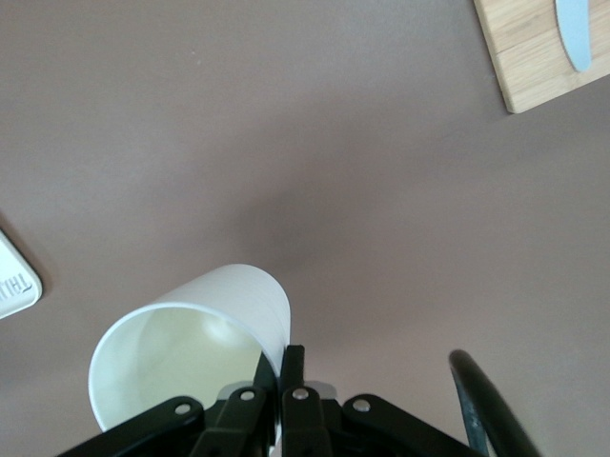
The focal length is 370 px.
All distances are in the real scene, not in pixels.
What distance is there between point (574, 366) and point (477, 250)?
20.0cm

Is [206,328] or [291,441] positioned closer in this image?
[291,441]

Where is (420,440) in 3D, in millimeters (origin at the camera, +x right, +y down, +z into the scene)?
(29, 54, 93)

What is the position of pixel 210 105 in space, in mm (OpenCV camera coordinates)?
(-95, -123, 362)

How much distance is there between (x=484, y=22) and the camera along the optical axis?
29.8 centimetres

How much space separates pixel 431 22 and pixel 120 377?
0.341 m

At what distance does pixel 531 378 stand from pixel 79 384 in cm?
62.5

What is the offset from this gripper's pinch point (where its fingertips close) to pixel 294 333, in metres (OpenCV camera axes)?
(-0.006, 0.070, 0.297)

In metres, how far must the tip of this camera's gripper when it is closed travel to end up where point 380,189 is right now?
0.249

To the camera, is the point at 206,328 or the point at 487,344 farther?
the point at 487,344

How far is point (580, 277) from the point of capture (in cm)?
38.8

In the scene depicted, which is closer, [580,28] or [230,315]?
[230,315]

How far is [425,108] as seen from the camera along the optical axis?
340 mm

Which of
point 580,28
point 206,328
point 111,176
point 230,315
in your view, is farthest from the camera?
point 111,176

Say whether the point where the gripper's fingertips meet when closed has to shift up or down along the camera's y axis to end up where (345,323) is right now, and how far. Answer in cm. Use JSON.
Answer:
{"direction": "down", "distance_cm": 5.3}

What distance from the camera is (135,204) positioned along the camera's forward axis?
16.34 inches

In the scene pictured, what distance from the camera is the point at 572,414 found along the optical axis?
0.462 m

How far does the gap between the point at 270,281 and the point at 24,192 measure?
0.391 metres

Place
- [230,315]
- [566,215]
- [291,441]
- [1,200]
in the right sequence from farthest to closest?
1. [1,200]
2. [566,215]
3. [230,315]
4. [291,441]

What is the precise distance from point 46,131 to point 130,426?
40.6 cm

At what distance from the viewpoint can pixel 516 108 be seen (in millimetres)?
318

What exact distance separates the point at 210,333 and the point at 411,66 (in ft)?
0.917

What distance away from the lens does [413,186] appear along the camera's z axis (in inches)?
14.57

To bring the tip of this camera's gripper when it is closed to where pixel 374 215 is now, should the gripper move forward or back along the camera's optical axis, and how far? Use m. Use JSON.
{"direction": "forward", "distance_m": 0.224}

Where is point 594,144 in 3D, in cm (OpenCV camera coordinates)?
(26.3, -7.9, 33.5)

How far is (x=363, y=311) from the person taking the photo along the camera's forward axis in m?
0.436

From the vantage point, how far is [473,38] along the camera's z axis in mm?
313
